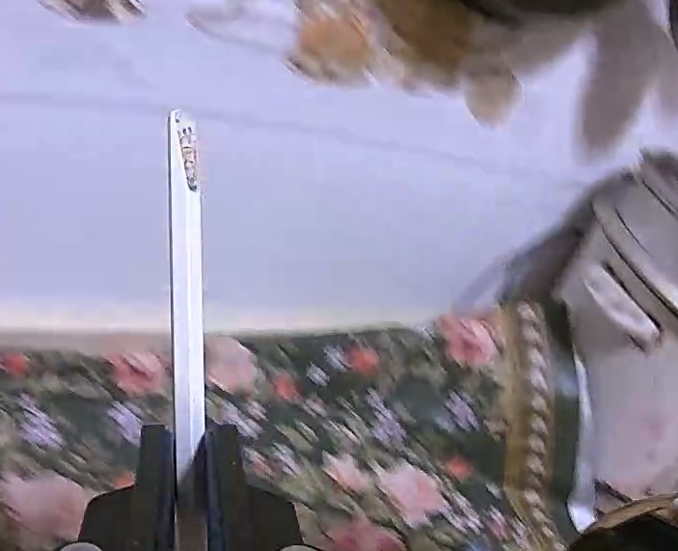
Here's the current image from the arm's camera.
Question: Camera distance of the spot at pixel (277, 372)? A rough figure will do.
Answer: approx. 18 in

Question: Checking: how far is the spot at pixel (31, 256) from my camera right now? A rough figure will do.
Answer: approx. 13 in

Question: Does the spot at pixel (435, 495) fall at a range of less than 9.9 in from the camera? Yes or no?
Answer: no

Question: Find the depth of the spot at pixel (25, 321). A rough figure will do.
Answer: approx. 14 in

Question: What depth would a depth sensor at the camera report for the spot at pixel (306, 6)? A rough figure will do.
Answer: approx. 13 in

